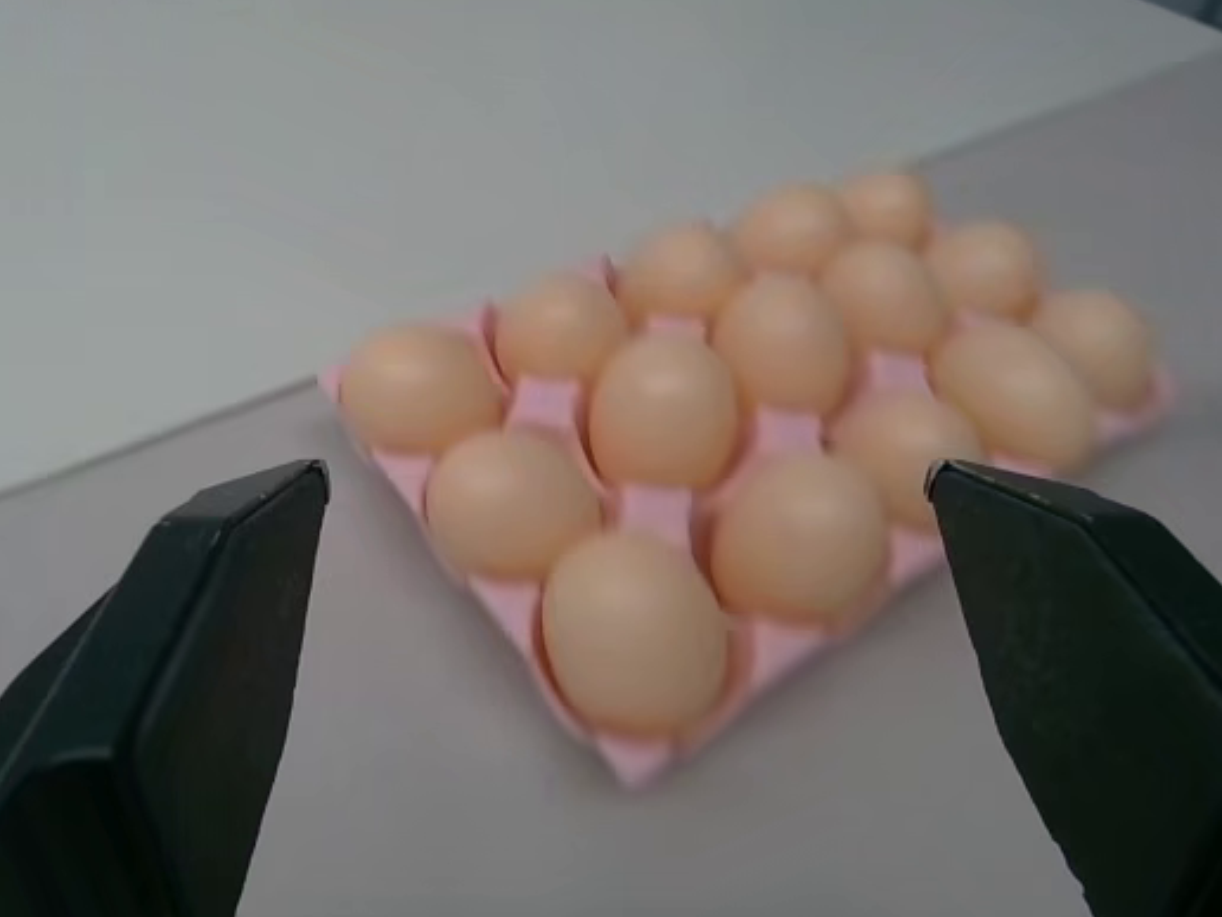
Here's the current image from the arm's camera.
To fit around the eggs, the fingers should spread 0.039 m.
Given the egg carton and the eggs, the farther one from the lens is the eggs.
